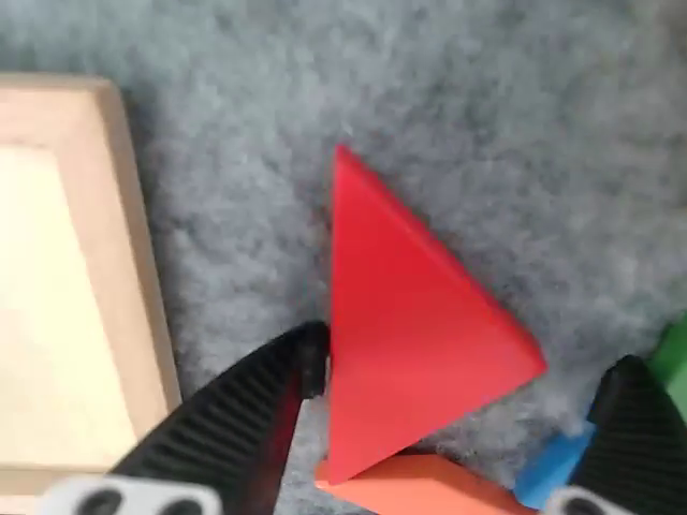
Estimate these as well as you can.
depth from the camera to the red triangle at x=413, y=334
roughly 4.3 in
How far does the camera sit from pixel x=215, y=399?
roughly 3.7 in
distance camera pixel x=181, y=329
roughly 4.7 in
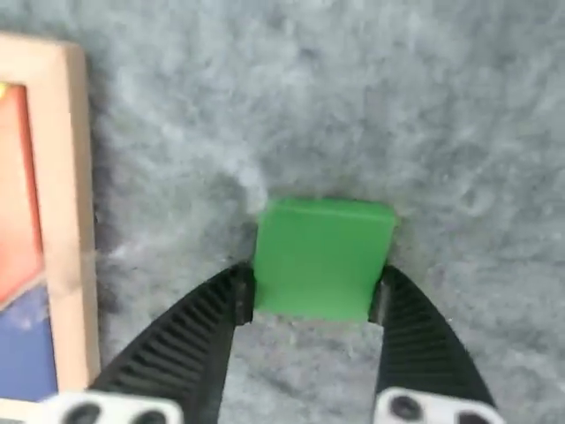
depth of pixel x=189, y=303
roughly 4.0 in
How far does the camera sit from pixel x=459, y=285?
roughly 4.7 in
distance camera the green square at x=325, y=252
roughly 4.2 in
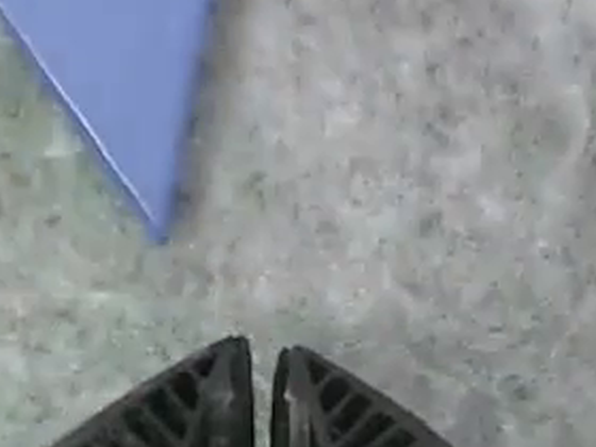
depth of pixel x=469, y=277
roughly 5.5 in
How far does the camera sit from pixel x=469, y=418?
roughly 5.5 in
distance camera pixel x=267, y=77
roughly 5.3 in
